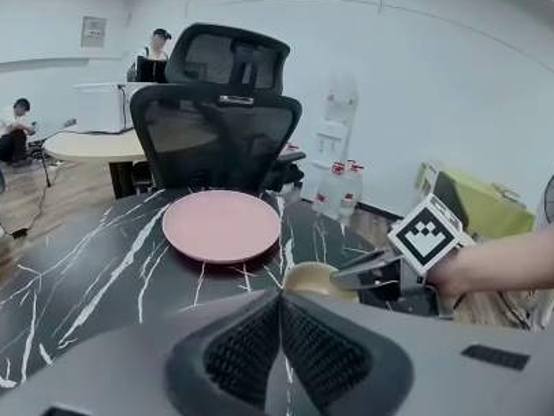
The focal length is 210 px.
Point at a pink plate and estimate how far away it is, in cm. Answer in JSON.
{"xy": [222, 227], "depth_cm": 44.4}
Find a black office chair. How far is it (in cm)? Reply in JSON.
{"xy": [216, 123], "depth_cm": 55.5}
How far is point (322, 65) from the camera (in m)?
1.871
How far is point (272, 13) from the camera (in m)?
1.871
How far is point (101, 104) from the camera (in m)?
0.789
